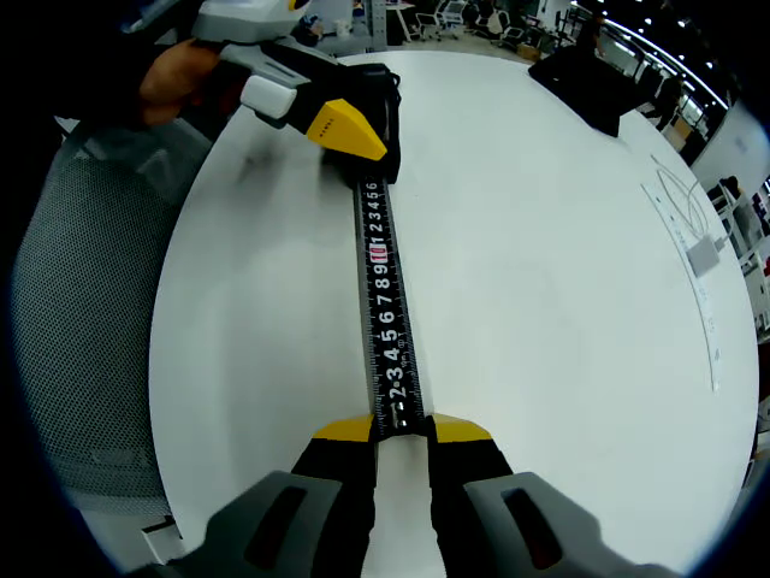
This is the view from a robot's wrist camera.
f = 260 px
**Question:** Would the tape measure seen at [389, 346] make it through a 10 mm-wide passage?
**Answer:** No.

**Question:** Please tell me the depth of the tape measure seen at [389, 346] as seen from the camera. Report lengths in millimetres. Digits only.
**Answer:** 125

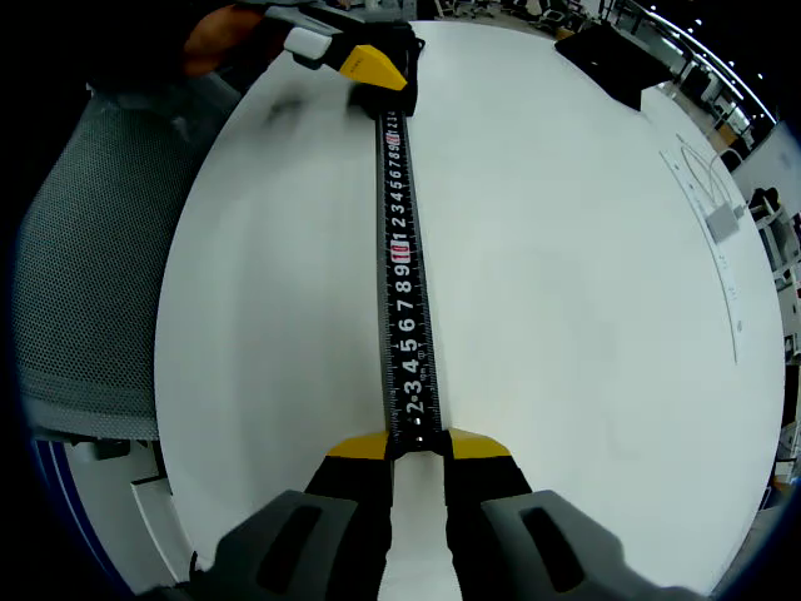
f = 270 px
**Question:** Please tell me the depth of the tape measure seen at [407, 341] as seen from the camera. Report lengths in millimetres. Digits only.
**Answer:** 124

